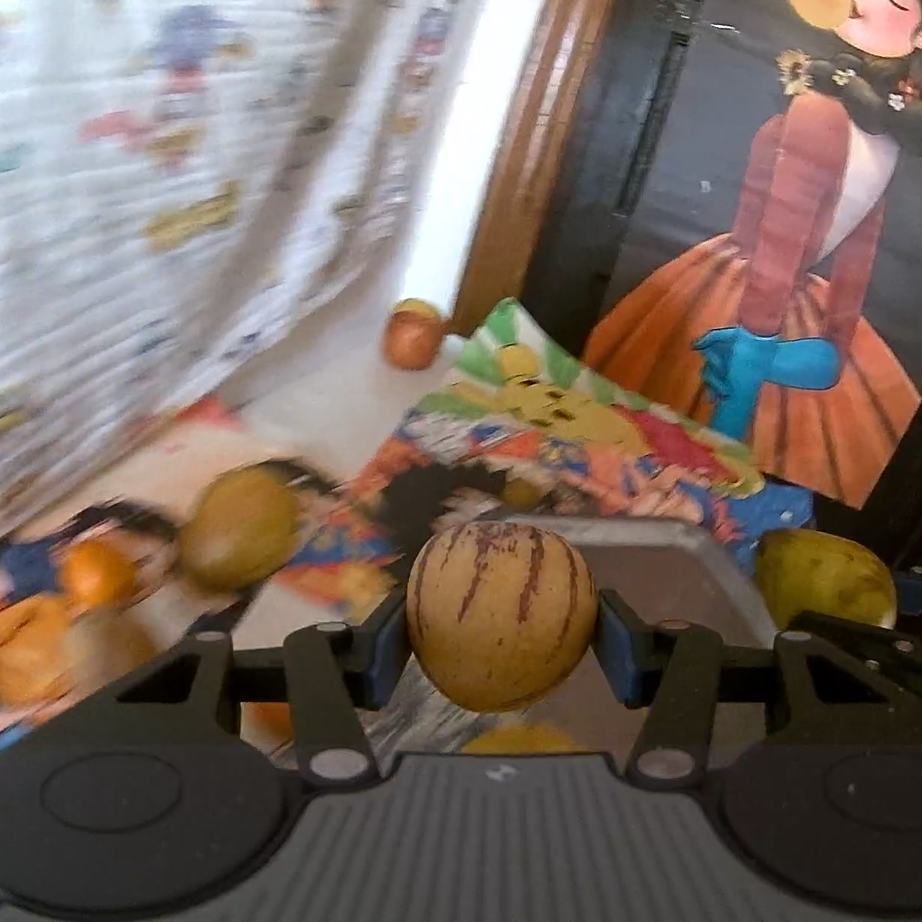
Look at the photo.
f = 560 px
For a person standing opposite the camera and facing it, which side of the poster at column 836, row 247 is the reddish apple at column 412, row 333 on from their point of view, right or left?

right

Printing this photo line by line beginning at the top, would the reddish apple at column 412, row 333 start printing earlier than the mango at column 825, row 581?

yes

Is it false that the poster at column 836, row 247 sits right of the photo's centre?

no

